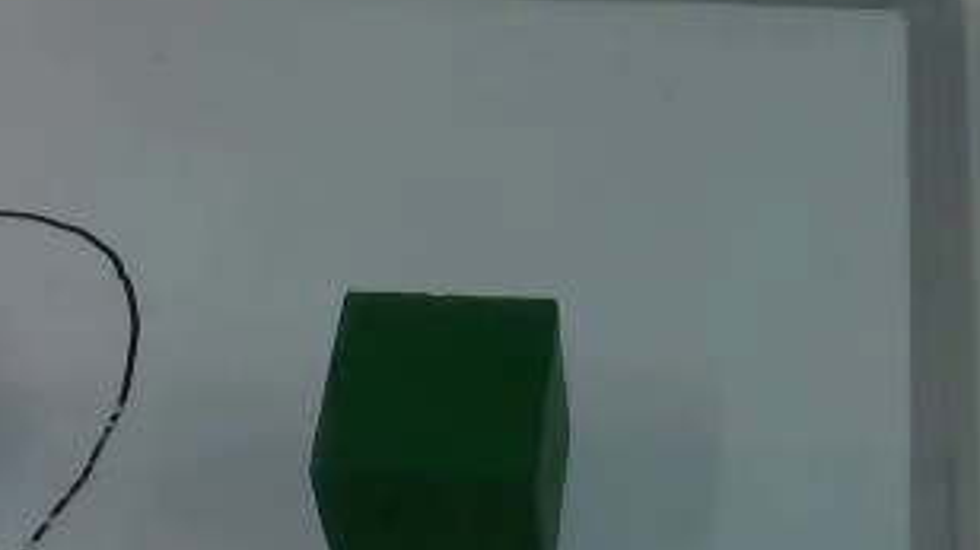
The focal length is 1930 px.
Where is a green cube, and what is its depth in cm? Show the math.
Position in the image: (440, 446)
Edge pixels: (316, 432), (567, 455)
Apparent span = sqrt((567 - 316)^2 + (455 - 432)^2) = 252 px
True span: about 5.5 cm
Distance = focal length * true span / apparent span = 1930 * 5.5 / 252 = 42.1 cm
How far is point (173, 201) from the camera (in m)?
0.520
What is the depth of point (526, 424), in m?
0.402
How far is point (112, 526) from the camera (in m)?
0.451
